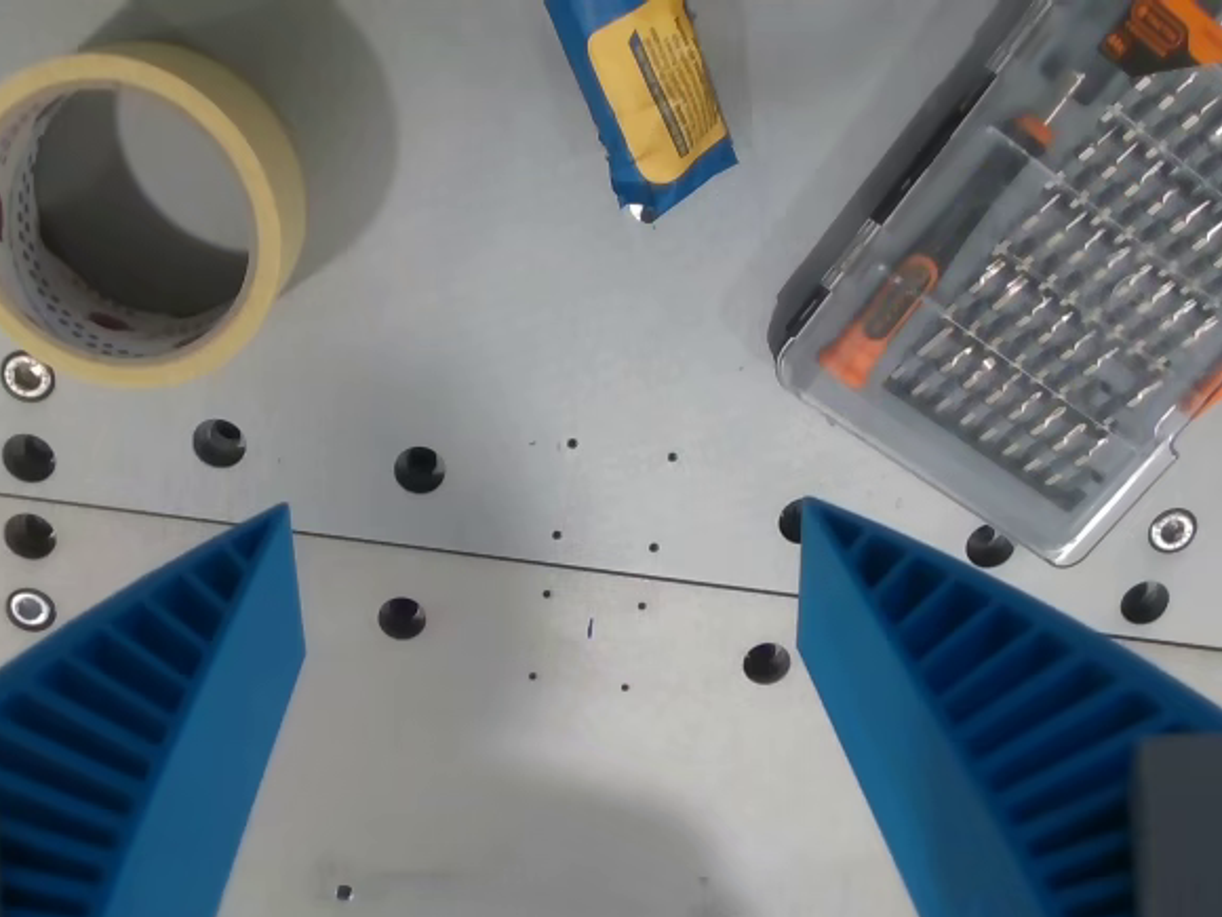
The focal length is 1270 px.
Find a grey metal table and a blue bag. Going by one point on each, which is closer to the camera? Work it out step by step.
Grey metal table: at (550, 380), depth ~ 44.0 cm
Blue bag: at (647, 102), depth ~ 37.5 cm
Depths: 37.5 < 44.0
Closer: blue bag
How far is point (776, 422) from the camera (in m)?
0.447
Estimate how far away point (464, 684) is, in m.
0.489
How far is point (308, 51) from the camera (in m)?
0.394
